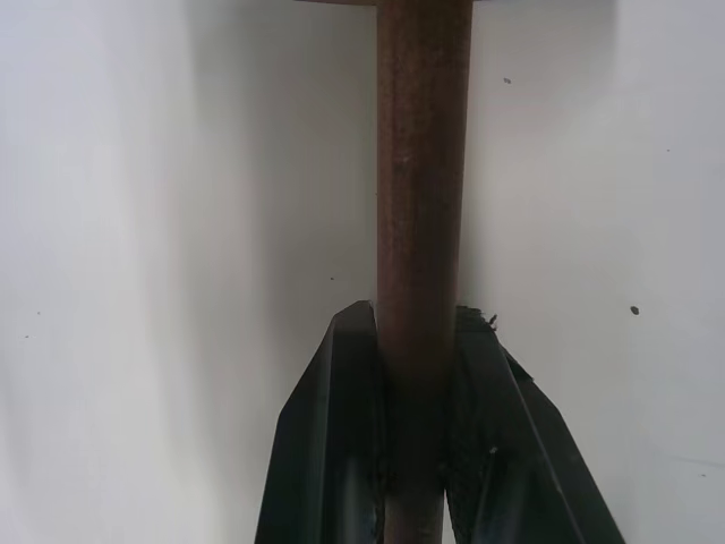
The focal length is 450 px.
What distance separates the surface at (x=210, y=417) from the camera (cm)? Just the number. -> 13.1
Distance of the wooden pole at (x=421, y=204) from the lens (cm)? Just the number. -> 6.5
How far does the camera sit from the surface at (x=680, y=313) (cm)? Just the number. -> 9.8
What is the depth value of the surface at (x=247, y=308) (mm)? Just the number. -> 120
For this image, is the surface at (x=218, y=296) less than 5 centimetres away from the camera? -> no
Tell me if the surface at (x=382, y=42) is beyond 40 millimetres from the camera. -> yes
